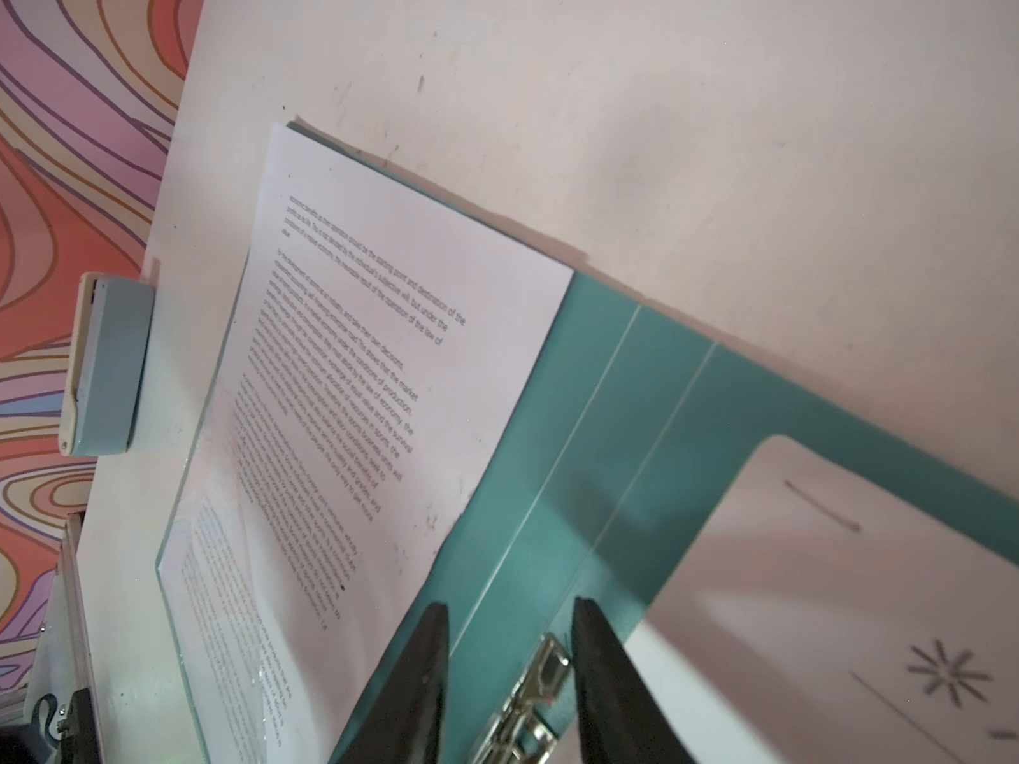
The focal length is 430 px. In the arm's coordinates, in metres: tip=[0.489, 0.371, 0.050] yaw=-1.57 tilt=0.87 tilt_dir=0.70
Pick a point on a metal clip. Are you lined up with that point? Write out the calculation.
Metal clip: pixel (525, 736)
Spot straight below the gripper: (563, 593)
Offset right in the image ≈ -0.013 m
Offset up in the image ≈ -0.038 m
Image right, in the arm's axes = (cos(yaw), sin(yaw)) = (cos(-1.57), sin(-1.57)) = (0.001, -1.000)
Image up, in the arm's axes = (-sin(yaw), cos(yaw)) = (1.000, 0.001)
Move = offset right · image right + offset up · image up = -0.013 · (0.001, -1.000) + (-0.038) · (1.000, 0.001) = (-0.038, 0.013) m
New position = tip + move = (0.489, 0.371) + (-0.038, 0.013) = (0.451, 0.384) m
Length of the move = √((-0.038)² + 0.013²) = 0.040 m
Lined up (within 0.02 m)? 0.040 ≥ 0.02, so no
